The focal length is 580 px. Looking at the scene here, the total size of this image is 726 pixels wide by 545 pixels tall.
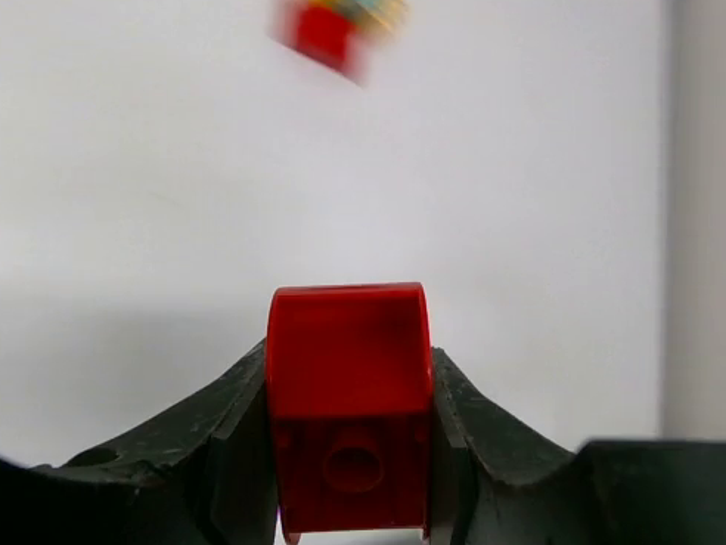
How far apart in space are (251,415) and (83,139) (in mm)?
281

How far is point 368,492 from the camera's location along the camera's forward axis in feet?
0.389

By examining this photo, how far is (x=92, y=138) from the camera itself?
0.328 m

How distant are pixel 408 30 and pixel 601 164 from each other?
12.70 inches

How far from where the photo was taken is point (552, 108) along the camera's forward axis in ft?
2.039

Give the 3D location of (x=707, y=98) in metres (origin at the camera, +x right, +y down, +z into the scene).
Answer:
(0.467, -0.236, 0.773)

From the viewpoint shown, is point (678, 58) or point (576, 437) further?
point (678, 58)

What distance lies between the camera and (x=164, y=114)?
1.163ft

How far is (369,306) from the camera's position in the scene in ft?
0.405

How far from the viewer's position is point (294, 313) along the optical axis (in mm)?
122

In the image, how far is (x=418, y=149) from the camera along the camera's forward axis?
19.24 inches

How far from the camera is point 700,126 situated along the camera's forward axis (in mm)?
778

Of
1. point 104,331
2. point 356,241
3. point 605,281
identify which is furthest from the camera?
point 605,281

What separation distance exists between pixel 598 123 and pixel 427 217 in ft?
1.055

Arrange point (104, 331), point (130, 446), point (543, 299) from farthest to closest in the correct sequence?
point (543, 299)
point (104, 331)
point (130, 446)

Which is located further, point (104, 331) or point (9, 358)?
point (104, 331)

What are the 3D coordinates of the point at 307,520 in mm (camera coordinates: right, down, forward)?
(-12, 52, 121)

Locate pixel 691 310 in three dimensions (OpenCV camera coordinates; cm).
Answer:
(44.8, 5.2, 77.3)

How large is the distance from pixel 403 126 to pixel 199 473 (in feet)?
1.425

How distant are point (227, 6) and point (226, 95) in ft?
0.192

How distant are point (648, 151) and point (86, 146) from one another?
701mm

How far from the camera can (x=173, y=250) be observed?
1.163ft

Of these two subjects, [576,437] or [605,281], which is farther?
[605,281]
